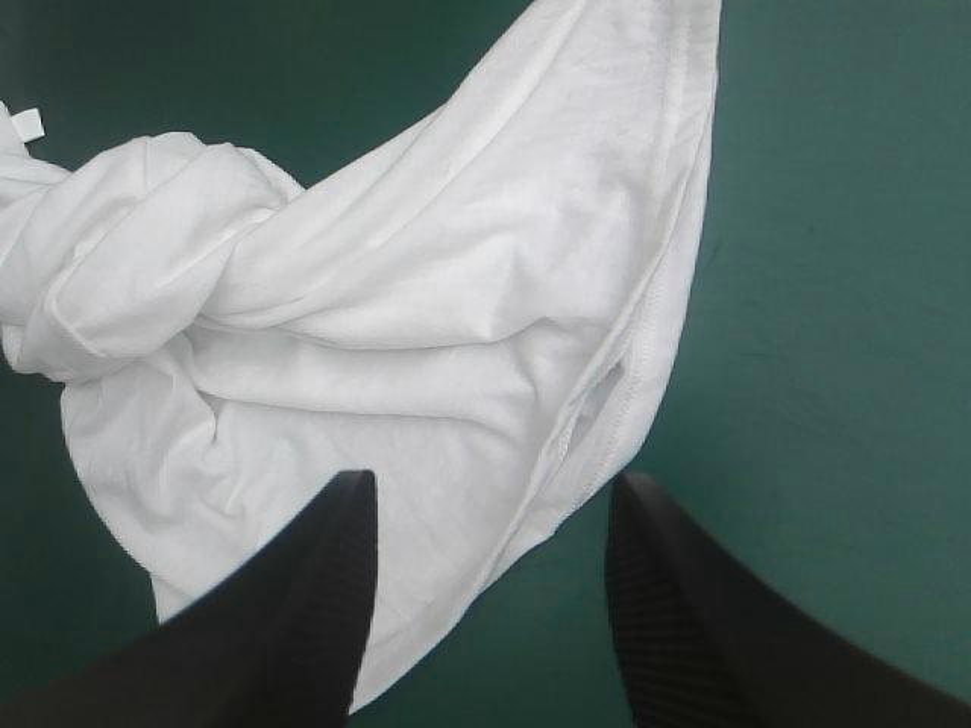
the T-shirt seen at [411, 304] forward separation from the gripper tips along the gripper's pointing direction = 17 centimeters
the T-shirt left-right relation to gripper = left
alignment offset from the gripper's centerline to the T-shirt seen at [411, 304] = left 3 centimeters and down 2 centimeters
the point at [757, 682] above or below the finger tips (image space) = below
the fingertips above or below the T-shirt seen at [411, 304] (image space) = below
